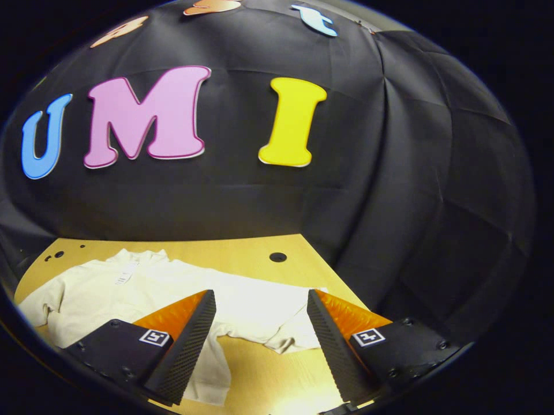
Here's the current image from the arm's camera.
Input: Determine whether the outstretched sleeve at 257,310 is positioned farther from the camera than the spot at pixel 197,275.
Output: No.
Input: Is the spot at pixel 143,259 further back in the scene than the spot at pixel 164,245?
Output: No.
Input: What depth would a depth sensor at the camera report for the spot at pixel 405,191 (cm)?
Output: Approx. 53.8cm.
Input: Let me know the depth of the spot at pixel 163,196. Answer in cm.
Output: Approx. 46.8cm.
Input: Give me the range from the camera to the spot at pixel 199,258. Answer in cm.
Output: Approx. 50.4cm.
